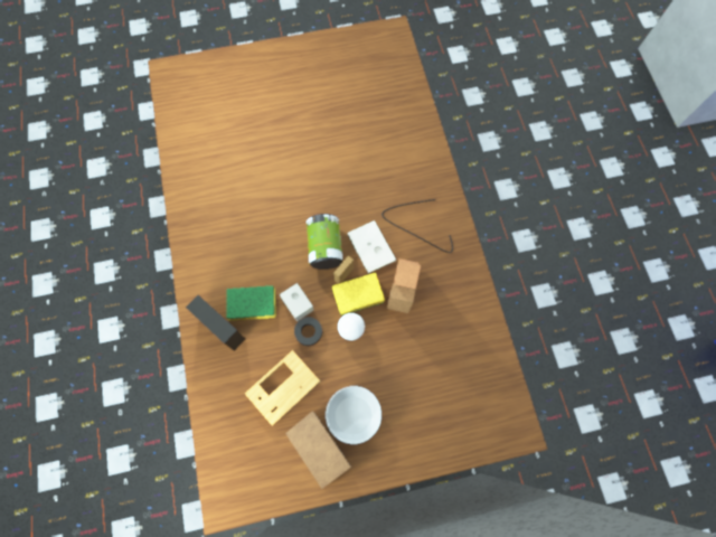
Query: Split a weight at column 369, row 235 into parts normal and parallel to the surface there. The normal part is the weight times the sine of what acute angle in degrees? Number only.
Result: 90
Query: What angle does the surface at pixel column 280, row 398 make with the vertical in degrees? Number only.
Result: 90
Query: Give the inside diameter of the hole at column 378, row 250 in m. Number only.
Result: 0.021
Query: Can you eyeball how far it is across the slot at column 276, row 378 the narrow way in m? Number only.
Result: 0.033
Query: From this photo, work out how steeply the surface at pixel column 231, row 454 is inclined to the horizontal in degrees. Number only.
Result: 0
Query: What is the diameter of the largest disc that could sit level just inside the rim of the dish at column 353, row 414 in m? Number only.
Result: 0.109
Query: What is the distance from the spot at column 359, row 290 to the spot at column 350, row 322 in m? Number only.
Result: 0.088
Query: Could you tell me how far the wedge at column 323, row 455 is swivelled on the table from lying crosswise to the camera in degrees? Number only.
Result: 54
